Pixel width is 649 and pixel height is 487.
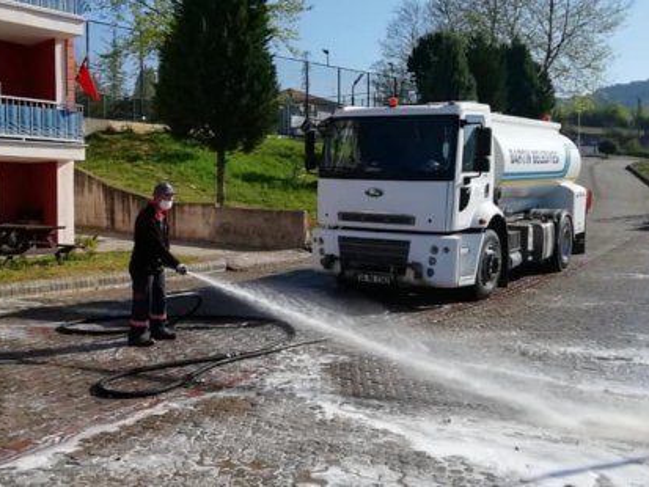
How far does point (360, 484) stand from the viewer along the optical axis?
16.9 feet

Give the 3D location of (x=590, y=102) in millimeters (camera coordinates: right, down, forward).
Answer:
(16131, -8576, 53818)

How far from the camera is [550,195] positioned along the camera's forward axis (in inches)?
706

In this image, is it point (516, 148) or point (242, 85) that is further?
point (242, 85)

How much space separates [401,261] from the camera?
12597mm

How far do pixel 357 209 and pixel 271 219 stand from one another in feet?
28.2

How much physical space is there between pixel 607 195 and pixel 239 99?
22.7 m

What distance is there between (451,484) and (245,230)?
16916 mm

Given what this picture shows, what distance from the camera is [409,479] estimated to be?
5.23 metres

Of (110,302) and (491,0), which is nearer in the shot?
(110,302)

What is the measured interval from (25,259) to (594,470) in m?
13.6

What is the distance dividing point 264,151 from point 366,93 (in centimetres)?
1368

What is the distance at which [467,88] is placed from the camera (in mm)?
36336

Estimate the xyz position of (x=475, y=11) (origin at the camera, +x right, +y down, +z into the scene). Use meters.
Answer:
(8.83, -13.64, 51.41)

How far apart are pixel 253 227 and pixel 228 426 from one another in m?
15.4

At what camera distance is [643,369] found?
844 centimetres

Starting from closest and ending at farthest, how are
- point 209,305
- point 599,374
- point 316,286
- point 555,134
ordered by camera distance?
point 599,374 → point 209,305 → point 316,286 → point 555,134

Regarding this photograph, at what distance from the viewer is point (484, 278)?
13333 millimetres

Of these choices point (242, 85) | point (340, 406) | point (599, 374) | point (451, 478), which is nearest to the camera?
point (451, 478)

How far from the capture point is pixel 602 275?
16471 mm

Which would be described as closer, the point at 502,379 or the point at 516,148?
the point at 502,379

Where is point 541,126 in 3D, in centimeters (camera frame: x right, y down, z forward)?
(428, -232, 1742)

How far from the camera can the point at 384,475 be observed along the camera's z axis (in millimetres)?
5312
